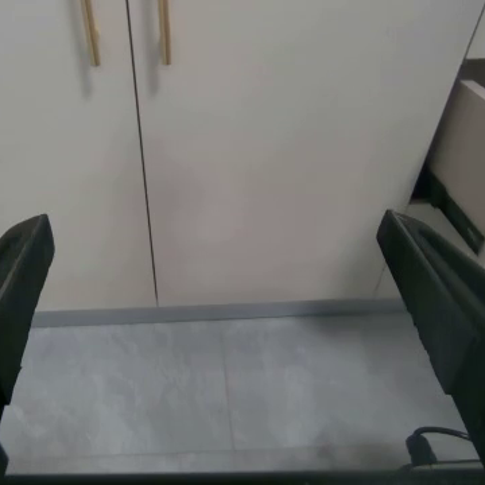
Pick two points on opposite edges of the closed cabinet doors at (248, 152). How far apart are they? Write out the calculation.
Real size: about 41.8 cm
Endpoints: (143, 152), (426, 152)
Apparent size = 426 - 143 = 283 px
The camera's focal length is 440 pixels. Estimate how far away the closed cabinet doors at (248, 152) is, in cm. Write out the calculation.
Distance from the camera = focal length * real size / apparent size = 440 * 41.8 / 283 = 65.0 cm
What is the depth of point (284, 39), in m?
0.527
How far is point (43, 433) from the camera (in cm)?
80.6
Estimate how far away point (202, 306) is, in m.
0.927
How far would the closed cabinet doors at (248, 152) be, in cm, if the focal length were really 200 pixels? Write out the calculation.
Distance from the camera = focal length * real size / apparent size = 200 * 41.8 / 283 = 29.5 cm
